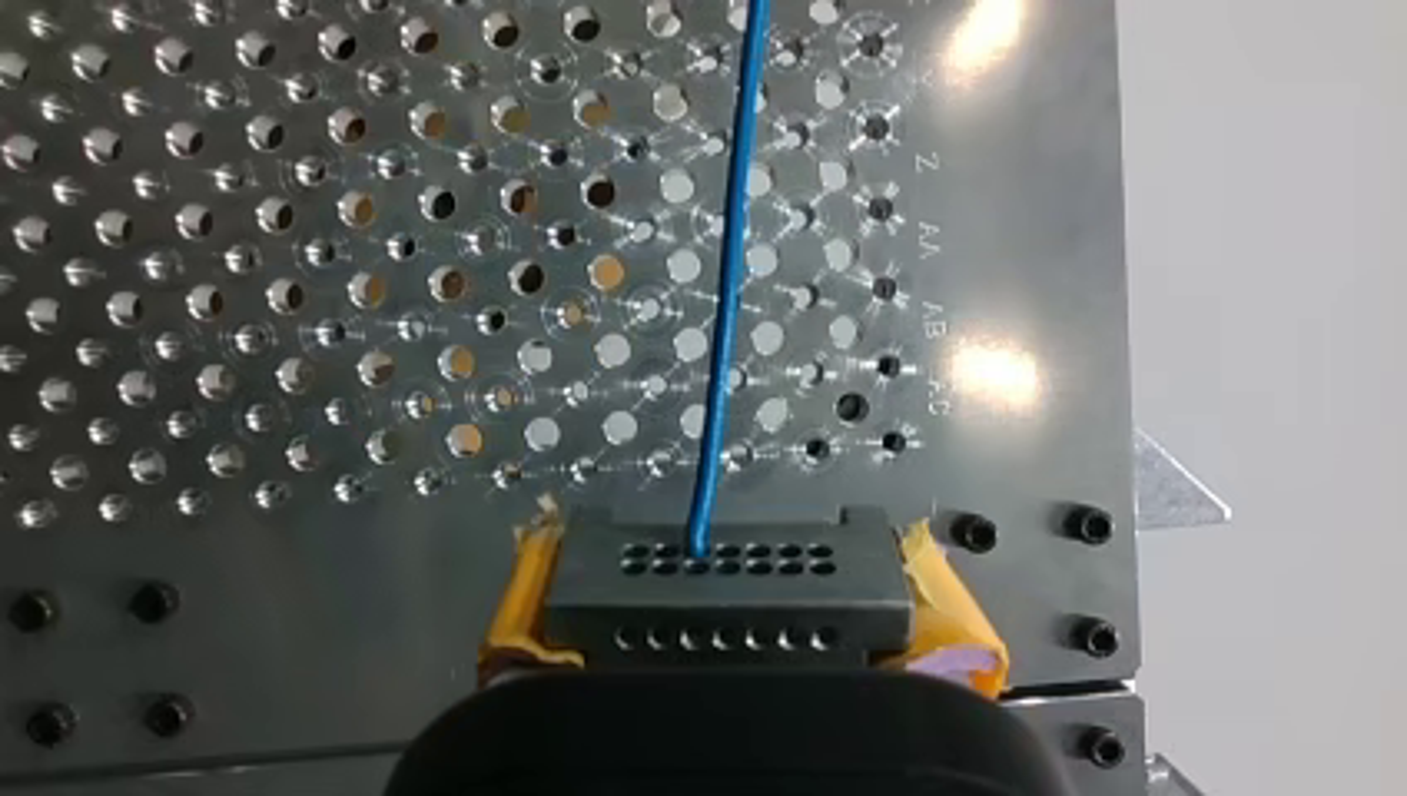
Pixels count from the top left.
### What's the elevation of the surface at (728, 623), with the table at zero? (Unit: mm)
150 mm

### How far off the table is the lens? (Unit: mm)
255 mm

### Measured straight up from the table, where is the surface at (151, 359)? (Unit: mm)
0 mm

